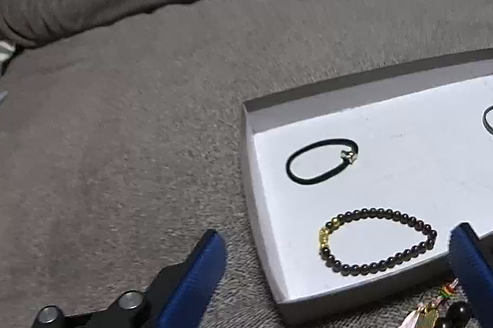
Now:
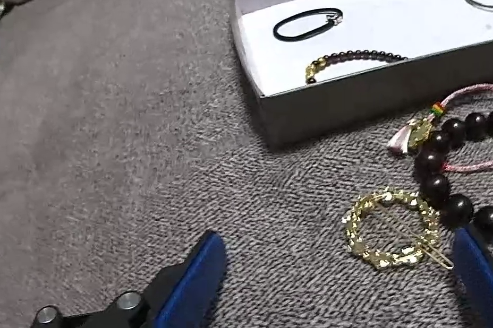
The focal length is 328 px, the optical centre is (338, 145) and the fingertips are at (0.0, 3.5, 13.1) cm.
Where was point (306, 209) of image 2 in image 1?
out of view
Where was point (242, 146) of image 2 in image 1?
[259, 322]
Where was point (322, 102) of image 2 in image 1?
[336, 299]
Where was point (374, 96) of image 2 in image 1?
[386, 288]
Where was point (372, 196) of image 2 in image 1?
out of view
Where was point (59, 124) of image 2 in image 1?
[70, 237]
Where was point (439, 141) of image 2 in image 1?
out of view
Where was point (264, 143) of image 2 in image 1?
[279, 318]
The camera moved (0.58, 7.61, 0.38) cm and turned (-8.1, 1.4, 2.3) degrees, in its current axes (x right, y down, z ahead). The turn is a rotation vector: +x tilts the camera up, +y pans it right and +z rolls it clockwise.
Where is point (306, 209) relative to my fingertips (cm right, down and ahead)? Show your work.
In image 1: out of view, so can't triangulate
Depth ~ 14.3 cm
Right of the camera = (x - centre x) * depth / focal length = (306 - 338) * 14.3 / 328 = -1.4 cm
Down from the camera = (y - centre y) * depth / focal length = (209 - 145) * 14.3 / 328 = 2.8 cm
Offset = (right, down, depth) - fingertips = (-1.4, 2.8, 14.3) - (0.0, 3.5, 13.1) = (-1.4, -0.7, 1.2) cm
Between the fingers? maybe
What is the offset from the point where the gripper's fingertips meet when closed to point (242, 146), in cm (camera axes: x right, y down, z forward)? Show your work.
In image 1: (259, 322)
Lens distortion: too large to triangulate
Depth ~ 17.0 cm
Right of the camera = (x - centre x) * depth / focal length = (242 - 338) * 17.0 / 328 = -5.0 cm
Down from the camera = (y - centre y) * depth / focal length = (146 - 145) * 17.0 / 328 = 0.1 cm
Offset = (right, down, depth) - fingertips = (-5.0, 0.1, 17.0) - (0.0, 3.5, 13.1) = (-5.0, -3.4, 3.9) cm
Between the fingers? no
